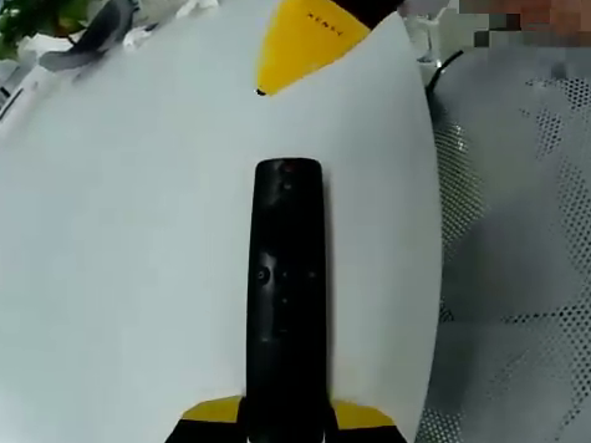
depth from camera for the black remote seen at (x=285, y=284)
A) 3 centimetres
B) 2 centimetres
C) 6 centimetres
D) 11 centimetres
D)
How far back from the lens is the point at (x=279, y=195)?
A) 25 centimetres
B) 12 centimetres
B)
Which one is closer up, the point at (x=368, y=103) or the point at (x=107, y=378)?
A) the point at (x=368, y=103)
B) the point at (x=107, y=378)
B)
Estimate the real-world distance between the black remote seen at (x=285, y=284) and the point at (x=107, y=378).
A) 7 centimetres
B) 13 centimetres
B)
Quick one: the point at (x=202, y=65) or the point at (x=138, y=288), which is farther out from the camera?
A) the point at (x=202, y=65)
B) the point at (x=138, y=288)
A)
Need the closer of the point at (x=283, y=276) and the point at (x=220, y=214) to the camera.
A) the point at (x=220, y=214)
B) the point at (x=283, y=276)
B)
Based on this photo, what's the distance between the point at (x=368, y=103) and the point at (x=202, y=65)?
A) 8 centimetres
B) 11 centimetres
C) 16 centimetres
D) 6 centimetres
C)
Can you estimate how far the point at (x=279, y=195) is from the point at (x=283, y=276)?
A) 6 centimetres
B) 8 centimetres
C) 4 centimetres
C)
